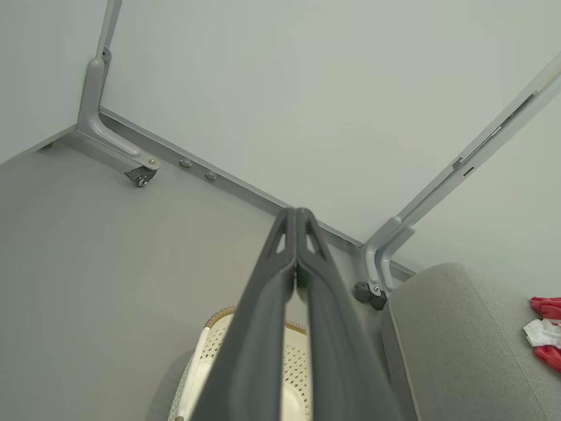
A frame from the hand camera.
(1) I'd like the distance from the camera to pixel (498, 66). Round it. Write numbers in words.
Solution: Sixty-six centimetres
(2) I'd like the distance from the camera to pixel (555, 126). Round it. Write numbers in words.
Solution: Seventy-two centimetres
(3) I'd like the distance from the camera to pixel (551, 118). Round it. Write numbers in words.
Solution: Seventy-one centimetres
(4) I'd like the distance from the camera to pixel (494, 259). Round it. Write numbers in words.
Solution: One hundred one centimetres
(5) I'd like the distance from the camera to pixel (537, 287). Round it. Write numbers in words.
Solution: One hundred eight centimetres
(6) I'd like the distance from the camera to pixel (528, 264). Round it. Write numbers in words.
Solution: One hundred one centimetres
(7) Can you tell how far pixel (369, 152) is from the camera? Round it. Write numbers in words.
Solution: Eighty-one centimetres
